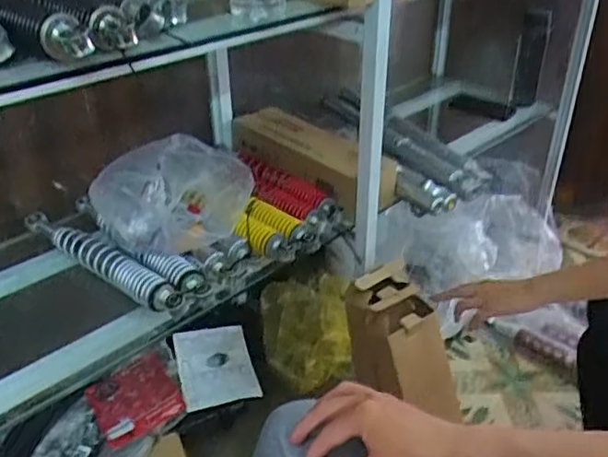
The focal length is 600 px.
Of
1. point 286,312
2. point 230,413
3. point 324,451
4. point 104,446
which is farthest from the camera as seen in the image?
point 286,312

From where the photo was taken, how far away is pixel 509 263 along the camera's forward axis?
1.330 m

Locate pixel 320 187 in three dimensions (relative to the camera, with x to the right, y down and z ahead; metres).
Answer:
(0.026, -0.065, 0.948)

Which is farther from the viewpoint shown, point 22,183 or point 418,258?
point 418,258

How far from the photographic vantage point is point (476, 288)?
2.796ft

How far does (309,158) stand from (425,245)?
42.5 centimetres

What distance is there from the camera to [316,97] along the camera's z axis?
109.7cm

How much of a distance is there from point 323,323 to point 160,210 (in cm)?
46.7

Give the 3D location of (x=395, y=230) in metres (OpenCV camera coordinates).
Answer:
(0.187, 0.005, 1.219)

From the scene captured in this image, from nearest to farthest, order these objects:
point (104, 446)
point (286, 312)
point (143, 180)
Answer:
1. point (143, 180)
2. point (104, 446)
3. point (286, 312)

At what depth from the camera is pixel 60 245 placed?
0.858 metres

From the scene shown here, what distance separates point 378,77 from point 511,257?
1.935 feet

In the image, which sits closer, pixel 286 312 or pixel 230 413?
pixel 230 413

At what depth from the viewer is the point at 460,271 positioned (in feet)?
4.082

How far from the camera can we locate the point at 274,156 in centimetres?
102.7

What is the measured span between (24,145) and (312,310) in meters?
0.578

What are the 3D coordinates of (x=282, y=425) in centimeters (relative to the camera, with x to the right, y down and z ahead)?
(-2.2, 20.0, 61.0)

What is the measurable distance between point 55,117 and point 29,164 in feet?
0.273

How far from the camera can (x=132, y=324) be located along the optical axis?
746 millimetres

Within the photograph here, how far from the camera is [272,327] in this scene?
46.30 inches

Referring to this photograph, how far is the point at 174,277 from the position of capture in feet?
2.589

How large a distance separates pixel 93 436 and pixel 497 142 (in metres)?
0.947

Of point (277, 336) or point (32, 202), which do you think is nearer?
point (32, 202)
